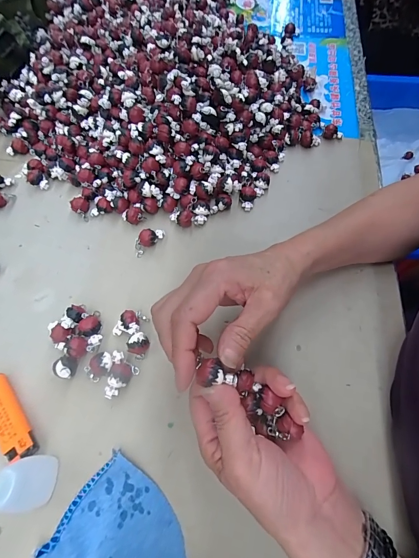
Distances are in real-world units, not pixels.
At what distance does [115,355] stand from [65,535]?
0.13 metres

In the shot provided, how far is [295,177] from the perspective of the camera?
394 mm

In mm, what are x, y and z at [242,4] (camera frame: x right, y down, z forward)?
(68, -540, 564)

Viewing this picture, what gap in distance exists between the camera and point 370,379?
0.966ft

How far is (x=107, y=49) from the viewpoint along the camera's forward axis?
455 millimetres

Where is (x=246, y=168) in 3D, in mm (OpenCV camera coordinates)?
(49, -141, 378)

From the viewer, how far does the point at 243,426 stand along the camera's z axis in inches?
8.59

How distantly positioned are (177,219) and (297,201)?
0.15 m

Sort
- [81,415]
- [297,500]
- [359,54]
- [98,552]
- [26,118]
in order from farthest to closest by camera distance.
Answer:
[359,54]
[26,118]
[81,415]
[98,552]
[297,500]

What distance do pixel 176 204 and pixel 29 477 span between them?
0.919 feet

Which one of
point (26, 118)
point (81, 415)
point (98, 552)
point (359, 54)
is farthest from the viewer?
point (359, 54)

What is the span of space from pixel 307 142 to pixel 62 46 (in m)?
0.38

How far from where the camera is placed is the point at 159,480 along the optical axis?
0.914 ft

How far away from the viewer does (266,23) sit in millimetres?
542

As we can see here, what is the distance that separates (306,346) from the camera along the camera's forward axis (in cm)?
31.1

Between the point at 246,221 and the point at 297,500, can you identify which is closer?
the point at 297,500

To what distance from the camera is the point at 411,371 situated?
0.812ft

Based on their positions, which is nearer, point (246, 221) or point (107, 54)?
point (246, 221)

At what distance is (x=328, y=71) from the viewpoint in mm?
469

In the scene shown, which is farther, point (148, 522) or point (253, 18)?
point (253, 18)

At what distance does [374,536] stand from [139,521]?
6.86 inches

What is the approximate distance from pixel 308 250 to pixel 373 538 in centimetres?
21.0

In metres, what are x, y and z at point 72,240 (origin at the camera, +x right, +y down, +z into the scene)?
(-0.159, -0.049, 0.389)
